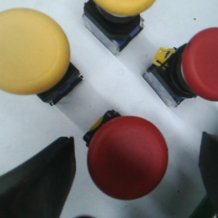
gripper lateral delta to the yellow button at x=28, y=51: 4.6 cm left
